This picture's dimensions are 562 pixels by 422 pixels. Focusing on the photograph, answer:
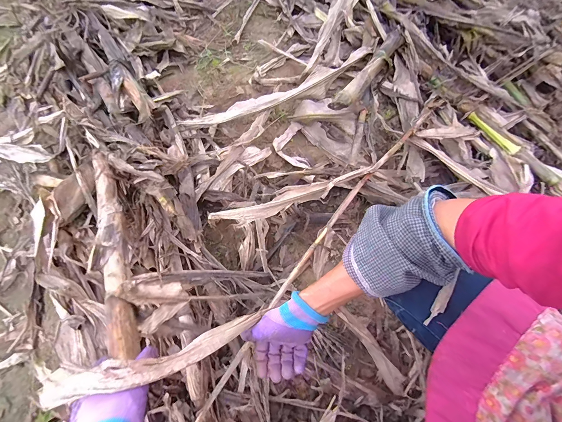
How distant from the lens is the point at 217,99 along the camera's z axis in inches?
35.32

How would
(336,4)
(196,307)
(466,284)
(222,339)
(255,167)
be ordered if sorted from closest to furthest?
1. (466,284)
2. (222,339)
3. (196,307)
4. (255,167)
5. (336,4)

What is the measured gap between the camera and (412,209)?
1.072ft

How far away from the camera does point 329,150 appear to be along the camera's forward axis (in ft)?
2.587

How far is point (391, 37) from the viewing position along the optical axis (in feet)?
2.682

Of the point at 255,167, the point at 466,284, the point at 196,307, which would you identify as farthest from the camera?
the point at 255,167

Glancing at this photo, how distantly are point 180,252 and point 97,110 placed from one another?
0.447 m

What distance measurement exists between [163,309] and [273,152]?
49.2 cm

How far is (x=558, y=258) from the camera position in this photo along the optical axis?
187mm

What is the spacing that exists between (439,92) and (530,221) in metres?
0.756

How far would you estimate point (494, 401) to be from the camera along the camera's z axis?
12.93 inches

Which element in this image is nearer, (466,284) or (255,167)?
(466,284)

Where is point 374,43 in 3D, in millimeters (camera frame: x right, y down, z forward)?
(306, -545, 889)

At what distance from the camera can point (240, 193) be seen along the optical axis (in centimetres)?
72.5

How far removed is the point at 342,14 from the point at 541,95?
2.269ft

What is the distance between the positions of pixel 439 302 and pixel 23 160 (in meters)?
0.933

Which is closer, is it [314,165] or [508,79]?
[314,165]

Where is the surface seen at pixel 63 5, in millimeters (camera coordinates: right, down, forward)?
(-619, -586, 778)

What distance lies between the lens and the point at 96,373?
288 millimetres

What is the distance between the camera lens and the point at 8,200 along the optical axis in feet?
2.967

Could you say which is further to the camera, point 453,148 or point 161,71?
point 161,71

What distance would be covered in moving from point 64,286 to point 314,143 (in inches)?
27.66

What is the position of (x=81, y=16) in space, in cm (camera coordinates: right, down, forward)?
(-59.4, -57.8, 81.2)
